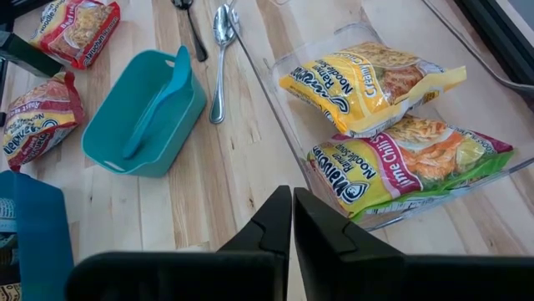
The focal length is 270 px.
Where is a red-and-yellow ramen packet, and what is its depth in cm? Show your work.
Pixel: (45, 112)
Endpoints: (24, 94), (57, 143)
Size in pixels = √((57 − 24)² + (143 − 94)²) = 59 px
Actual size ≈ 8.9 cm
Depth = focal length × actual size ÷ size in pixels = 270 × 8.9 ÷ 59 = 40.7 cm
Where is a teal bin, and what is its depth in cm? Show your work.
Pixel: (147, 74)
Endpoints: (111, 91), (187, 135)
Size in pixels = √((187 − 111)² + (135 − 91)²) = 88 px
Actual size ≈ 11.4 cm
Depth = focal length × actual size ÷ size in pixels = 270 × 11.4 ÷ 88 = 35.0 cm
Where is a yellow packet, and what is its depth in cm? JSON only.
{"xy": [370, 82], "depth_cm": 23.1}
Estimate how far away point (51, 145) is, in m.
0.40
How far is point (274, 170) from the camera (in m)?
0.32
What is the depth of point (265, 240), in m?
0.06
